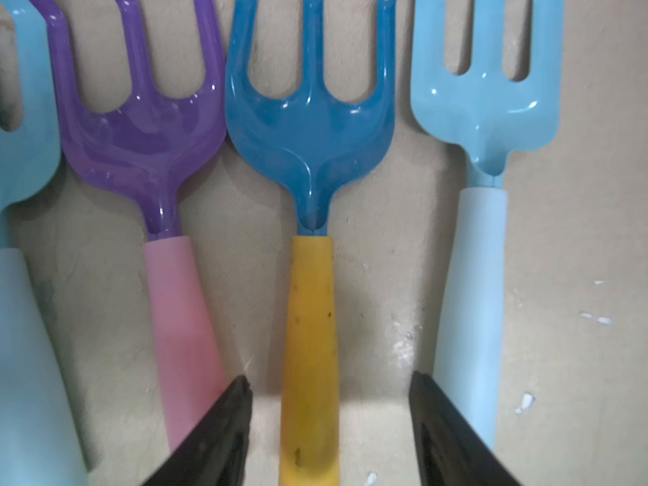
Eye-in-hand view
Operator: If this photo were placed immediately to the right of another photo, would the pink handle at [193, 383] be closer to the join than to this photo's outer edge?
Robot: yes
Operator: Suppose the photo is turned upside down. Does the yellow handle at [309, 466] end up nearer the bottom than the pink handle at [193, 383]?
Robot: no
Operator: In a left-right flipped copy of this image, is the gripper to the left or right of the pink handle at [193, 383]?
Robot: left
